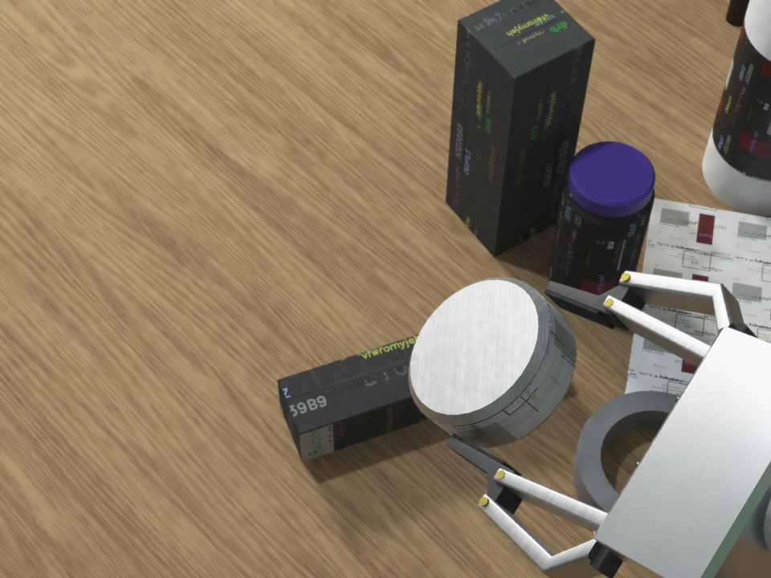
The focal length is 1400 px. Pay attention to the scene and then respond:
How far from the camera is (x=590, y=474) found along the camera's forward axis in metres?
0.926

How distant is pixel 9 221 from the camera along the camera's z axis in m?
1.074

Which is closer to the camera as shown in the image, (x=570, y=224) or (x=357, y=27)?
(x=570, y=224)

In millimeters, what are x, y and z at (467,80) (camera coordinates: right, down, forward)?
(56, -142, 960)

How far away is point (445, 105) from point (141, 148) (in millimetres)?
248

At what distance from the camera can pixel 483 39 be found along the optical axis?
91.9 centimetres

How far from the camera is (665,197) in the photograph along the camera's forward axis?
3.585ft

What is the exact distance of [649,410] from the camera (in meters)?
0.955

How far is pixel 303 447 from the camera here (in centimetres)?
94.0

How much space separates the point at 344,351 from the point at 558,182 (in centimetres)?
20.0

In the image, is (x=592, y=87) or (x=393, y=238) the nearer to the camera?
(x=393, y=238)

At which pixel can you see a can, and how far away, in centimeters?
[492,362], 69.7 centimeters

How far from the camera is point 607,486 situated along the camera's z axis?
3.023 ft

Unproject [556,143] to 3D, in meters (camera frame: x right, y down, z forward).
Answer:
(0.121, -0.103, 0.988)

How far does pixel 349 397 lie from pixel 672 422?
1.203ft

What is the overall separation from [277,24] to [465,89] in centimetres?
28.8

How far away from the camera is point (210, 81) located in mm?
1160

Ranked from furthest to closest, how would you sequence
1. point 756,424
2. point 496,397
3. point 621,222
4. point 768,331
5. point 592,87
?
1. point 592,87
2. point 768,331
3. point 621,222
4. point 496,397
5. point 756,424
